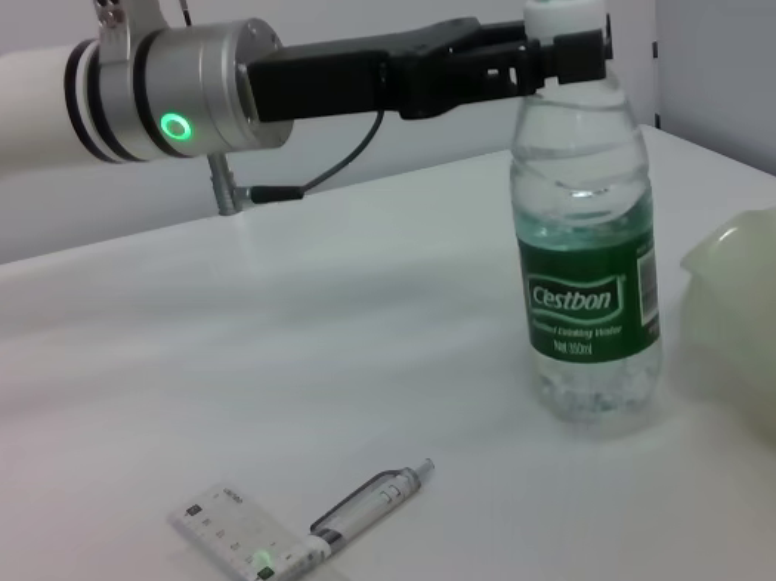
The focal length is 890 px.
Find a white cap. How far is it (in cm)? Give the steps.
Position in the image: (569, 12)
Edge pixels: (525, 24), (604, 5)
Apparent span = √((604 − 525)² + (24 − 5)²) = 81 px
Real span ≈ 3.1 cm
Distance = focal length × real span ÷ apparent span = 890 × 3.1 ÷ 81 = 34.1 cm
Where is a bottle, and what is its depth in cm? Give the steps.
Position in the image: (583, 204)
Edge pixels: (569, 84), (606, 418)
Apparent span = √((606 − 569)² + (418 − 84)²) = 336 px
Real span ≈ 14.6 cm
Distance = focal length × real span ÷ apparent span = 890 × 14.6 ÷ 336 = 38.7 cm
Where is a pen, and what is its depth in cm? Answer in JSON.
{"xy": [386, 490], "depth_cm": 37.7}
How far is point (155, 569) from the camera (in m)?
0.363
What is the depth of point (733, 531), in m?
0.342
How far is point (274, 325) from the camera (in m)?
0.549
